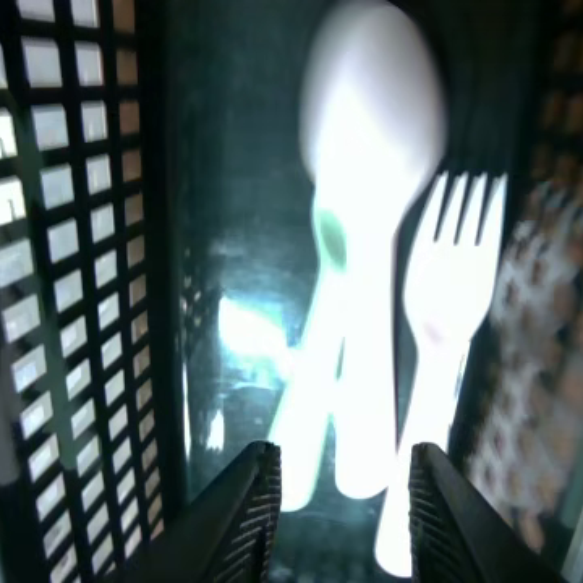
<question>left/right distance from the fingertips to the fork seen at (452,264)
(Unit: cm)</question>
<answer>3.3 cm right</answer>
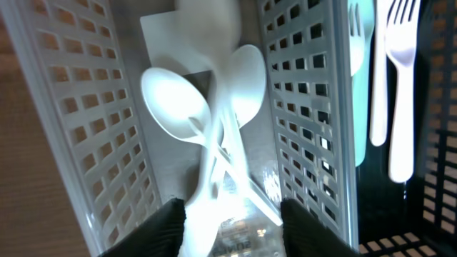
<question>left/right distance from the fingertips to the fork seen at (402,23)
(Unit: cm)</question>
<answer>13.2 cm right</answer>
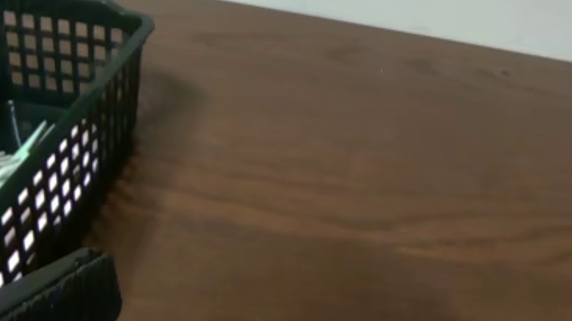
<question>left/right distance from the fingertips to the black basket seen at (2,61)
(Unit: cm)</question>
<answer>24.6 cm left</answer>
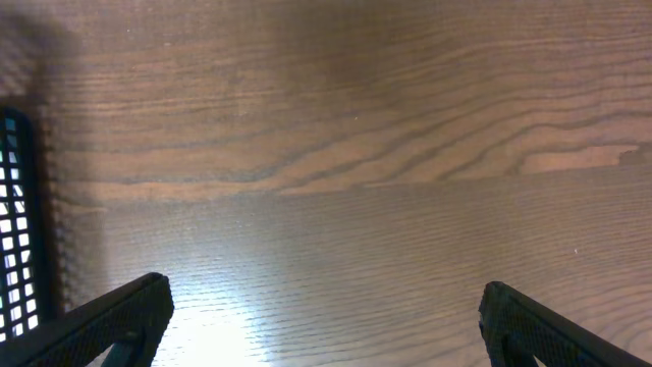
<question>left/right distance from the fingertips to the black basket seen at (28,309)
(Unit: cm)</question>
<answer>22.0 cm left</answer>
